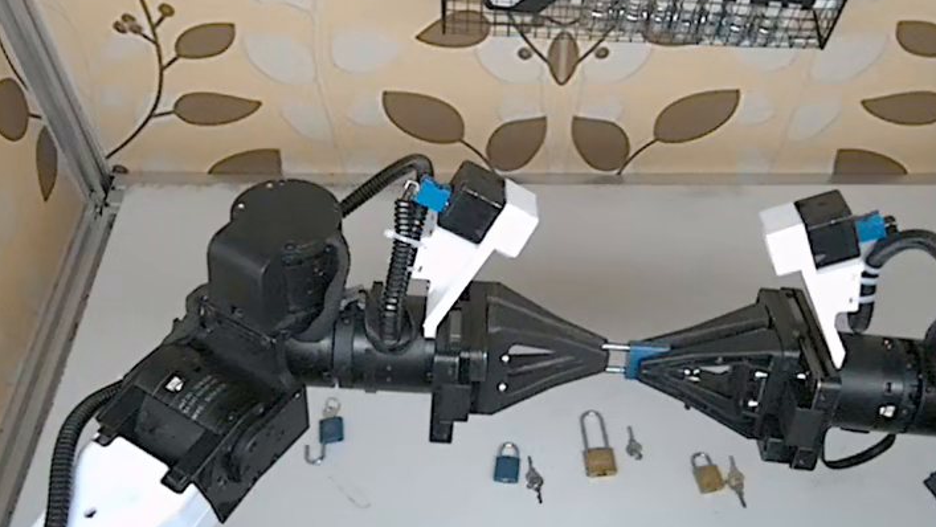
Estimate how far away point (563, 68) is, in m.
1.14
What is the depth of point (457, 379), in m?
0.52
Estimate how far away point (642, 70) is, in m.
1.14
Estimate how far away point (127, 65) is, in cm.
113.9
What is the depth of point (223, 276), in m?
0.49
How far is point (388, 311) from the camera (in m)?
0.51
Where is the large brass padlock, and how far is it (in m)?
(600, 460), 0.975 m
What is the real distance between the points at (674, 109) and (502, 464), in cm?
49.0
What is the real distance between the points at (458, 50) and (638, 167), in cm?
28.8
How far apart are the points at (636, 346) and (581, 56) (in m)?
0.63
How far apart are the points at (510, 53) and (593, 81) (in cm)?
10.6
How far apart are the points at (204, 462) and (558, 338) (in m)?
0.20
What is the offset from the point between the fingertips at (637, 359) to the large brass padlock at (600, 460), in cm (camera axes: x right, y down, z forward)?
1.9, 13.4, 40.0
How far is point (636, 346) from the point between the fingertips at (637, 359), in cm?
0.9
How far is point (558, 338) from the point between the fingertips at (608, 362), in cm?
3.9
